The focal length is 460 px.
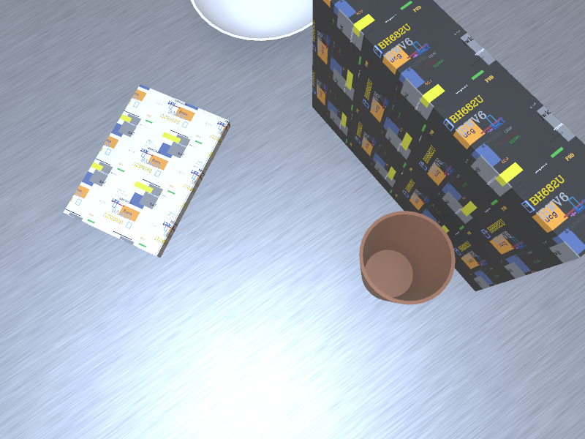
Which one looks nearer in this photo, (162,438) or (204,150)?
(162,438)

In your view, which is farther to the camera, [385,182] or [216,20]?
[216,20]

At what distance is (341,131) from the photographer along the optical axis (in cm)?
51.0

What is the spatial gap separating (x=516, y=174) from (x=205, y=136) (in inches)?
13.16

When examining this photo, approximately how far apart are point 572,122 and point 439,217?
22.6 centimetres

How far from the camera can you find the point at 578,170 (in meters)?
0.305

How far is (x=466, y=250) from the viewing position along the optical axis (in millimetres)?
429

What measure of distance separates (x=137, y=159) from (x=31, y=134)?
141 millimetres

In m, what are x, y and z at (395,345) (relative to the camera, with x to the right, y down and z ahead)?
(0.105, 0.128, 0.466)

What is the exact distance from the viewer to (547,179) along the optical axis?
304 mm

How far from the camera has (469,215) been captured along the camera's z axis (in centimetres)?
38.0

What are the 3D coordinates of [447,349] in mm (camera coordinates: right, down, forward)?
(156, 131, 463)

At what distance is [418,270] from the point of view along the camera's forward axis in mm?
464

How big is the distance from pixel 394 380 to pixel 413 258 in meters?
0.122

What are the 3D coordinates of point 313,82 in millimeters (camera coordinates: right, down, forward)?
(22, -145, 486)

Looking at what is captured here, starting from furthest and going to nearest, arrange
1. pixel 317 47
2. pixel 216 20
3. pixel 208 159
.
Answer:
pixel 216 20
pixel 208 159
pixel 317 47

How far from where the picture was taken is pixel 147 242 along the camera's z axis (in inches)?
19.36

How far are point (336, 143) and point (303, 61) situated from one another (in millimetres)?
114

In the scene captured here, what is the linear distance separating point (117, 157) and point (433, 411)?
1.404ft

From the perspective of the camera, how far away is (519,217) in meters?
0.319

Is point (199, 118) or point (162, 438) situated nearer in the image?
point (162, 438)

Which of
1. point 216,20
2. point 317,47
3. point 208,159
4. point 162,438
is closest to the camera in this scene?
point 317,47

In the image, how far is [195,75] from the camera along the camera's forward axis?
1.830 feet
